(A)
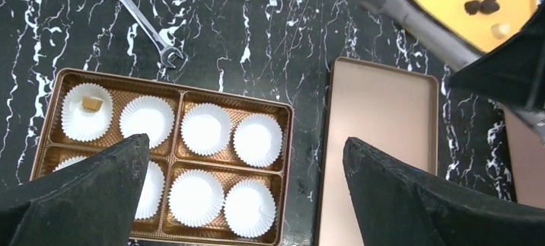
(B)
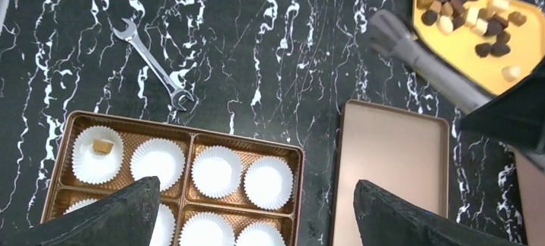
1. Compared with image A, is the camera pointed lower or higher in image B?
higher
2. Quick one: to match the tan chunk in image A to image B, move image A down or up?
down
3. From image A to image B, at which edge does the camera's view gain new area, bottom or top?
top
